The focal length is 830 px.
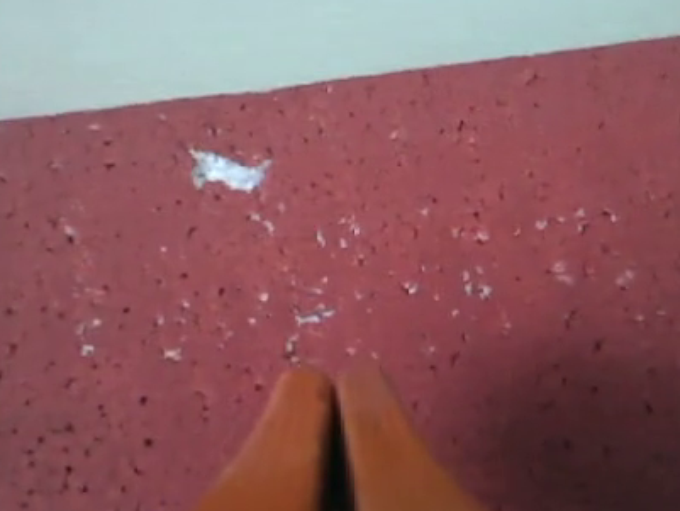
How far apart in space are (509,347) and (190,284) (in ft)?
0.237

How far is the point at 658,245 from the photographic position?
0.605 feet

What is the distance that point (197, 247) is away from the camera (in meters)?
0.193

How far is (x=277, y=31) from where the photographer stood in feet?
0.809

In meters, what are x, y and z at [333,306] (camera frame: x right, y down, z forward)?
(-0.002, 0.011, 0.189)

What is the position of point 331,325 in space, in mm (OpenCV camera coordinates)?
(-2, 16, 188)

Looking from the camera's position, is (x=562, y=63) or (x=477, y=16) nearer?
(x=562, y=63)

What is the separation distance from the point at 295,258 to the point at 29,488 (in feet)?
0.244

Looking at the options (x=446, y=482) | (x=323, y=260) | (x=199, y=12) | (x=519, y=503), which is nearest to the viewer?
(x=446, y=482)

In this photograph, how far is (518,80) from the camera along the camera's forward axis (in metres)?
0.194

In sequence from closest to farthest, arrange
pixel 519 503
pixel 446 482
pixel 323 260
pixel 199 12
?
pixel 446 482, pixel 519 503, pixel 323 260, pixel 199 12

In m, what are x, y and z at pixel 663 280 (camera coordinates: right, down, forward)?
(0.070, 0.005, 0.183)

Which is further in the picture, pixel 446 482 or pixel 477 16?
pixel 477 16

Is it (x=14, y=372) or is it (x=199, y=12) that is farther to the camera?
(x=199, y=12)

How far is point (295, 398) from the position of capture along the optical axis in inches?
4.12

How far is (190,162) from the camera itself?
19.8cm

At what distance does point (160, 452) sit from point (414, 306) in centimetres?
6.3

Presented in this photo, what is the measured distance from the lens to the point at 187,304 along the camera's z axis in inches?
7.47

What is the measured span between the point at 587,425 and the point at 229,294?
8.2 cm

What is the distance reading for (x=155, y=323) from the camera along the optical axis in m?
0.189

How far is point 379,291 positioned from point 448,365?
0.023m

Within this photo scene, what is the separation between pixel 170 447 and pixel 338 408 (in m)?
0.090

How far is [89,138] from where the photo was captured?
199mm
